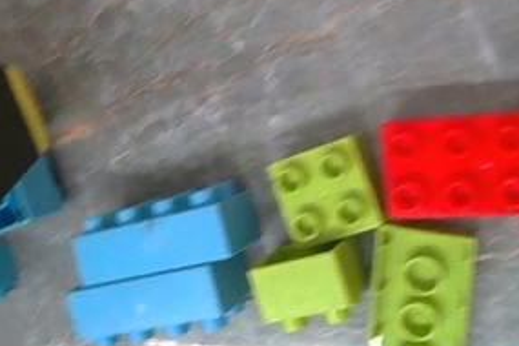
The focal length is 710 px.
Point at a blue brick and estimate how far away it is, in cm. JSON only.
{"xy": [208, 224], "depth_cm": 24.6}
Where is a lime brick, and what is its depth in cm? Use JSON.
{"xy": [423, 270], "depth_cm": 24.1}
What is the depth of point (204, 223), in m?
0.25
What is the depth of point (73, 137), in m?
0.30
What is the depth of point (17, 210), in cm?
28.9
